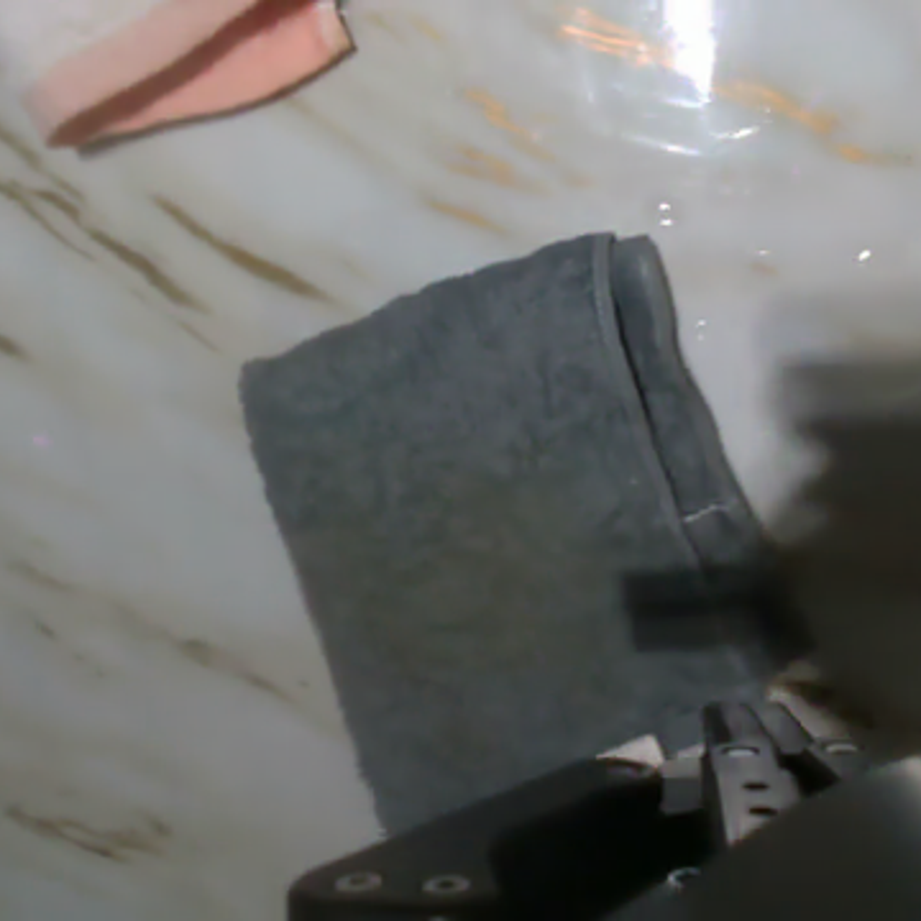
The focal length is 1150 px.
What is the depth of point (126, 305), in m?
0.442
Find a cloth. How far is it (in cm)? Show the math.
Location: (497, 474)
Edges: (307, 602), (722, 457)
Span in pixels = √((722 − 307)² + (602 − 457)²) = 440 px
Real span ≈ 15.9 cm
Depth = focal length × real span / span in pixels = 1150 × 15.9 / 440 = 41.6 cm
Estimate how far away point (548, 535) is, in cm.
40.2
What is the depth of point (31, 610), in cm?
48.2
